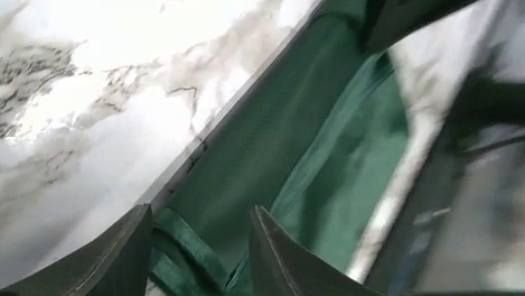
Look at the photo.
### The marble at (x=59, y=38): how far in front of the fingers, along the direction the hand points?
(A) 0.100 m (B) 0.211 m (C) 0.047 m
C

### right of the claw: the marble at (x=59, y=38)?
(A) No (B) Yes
A

